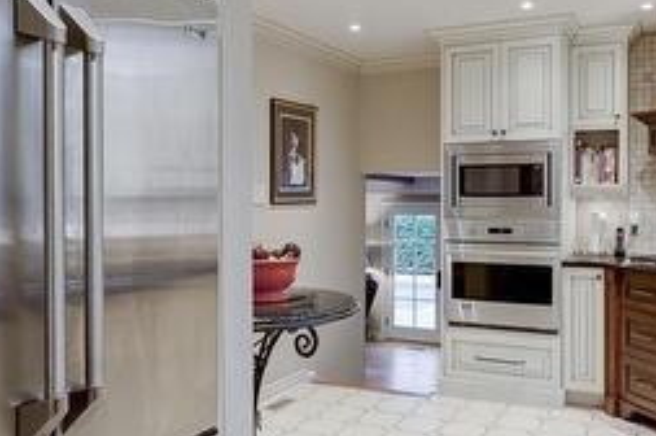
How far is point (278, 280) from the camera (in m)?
2.000
